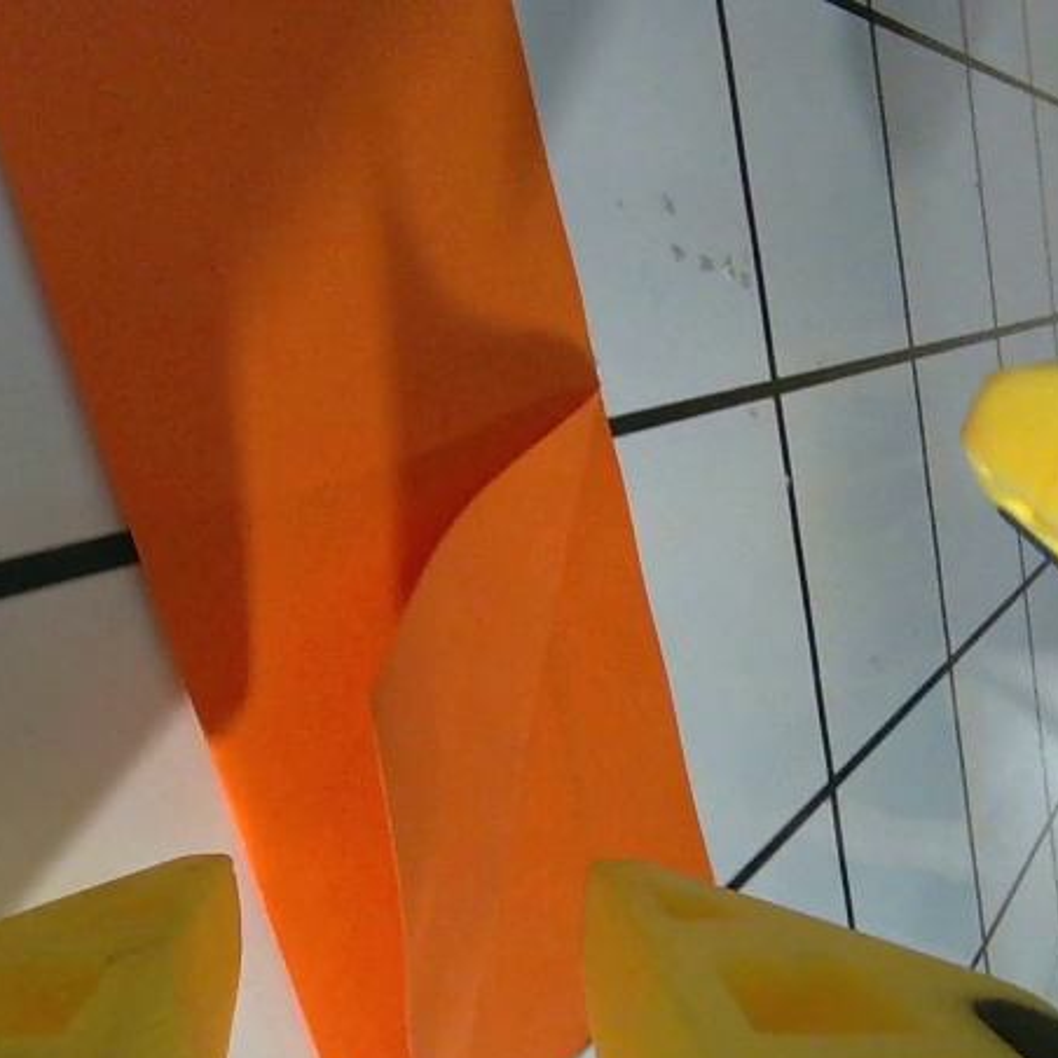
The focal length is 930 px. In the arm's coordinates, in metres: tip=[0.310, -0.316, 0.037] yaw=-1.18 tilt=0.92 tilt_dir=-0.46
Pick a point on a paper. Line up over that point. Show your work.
Paper: at (352, 469)
Where the gripper would land: (249, 861)
Gap right in the image ≈ 0.015 m
Gap up in the image ≈ 0.050 m
Image right, in the arm's axes = (cos(yaw), sin(yaw)) = (cos(-1.18), sin(-1.18)) = (0.381, -0.925)
Image up, in the arm's axes = (-sin(yaw), cos(yaw)) = (0.925, 0.381)
Move = gap right × image right + gap up × image up = 0.015 × (0.381, -0.925) + 0.050 × (0.925, 0.381) = (0.052, 0.005) m
New position = tip + move = (0.310, -0.316) + (0.052, 0.005) = (0.362, -0.311) m
Distance to move = √(0.052² + 0.005²) = 0.052 m
Lined up already (within 0.02 m)? 0.052 ≥ 0.02, so no
